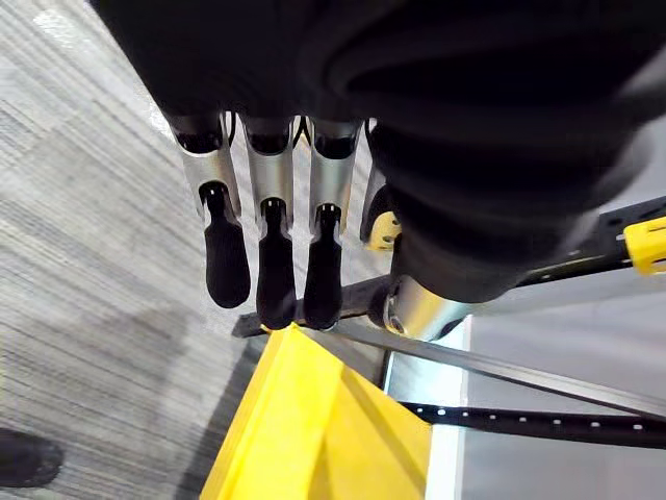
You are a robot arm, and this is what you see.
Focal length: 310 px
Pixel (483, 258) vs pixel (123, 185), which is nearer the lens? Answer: pixel (483, 258)
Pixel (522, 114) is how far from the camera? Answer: about 1.8 inches
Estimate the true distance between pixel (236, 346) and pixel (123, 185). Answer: about 14.5 inches
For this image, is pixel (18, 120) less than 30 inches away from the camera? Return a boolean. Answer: true
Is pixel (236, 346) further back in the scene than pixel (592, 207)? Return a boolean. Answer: true
